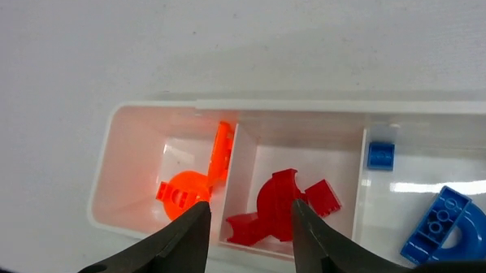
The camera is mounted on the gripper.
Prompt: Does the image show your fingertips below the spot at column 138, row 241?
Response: no

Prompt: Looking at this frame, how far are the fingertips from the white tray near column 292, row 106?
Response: 7.2 cm

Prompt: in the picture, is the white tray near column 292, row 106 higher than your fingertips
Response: yes

